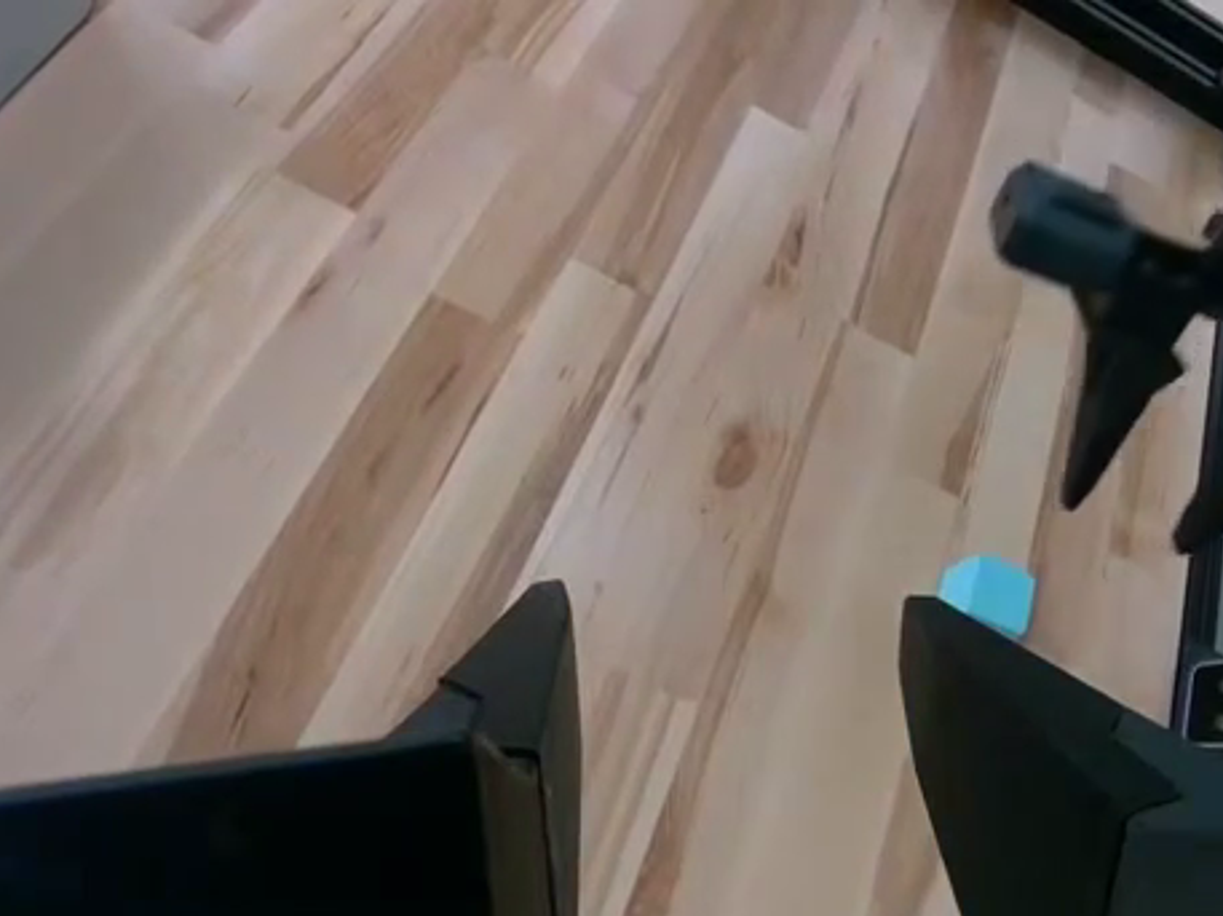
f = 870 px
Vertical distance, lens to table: 351 millimeters.
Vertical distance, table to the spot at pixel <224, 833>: 302 millimeters.
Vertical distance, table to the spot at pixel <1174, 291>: 187 millimeters.
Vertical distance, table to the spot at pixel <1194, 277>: 187 millimeters.
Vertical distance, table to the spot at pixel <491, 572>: 0 millimeters.
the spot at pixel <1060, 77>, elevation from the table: 0 millimeters.
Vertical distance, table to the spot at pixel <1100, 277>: 181 millimeters.
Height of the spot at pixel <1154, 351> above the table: 176 millimeters.
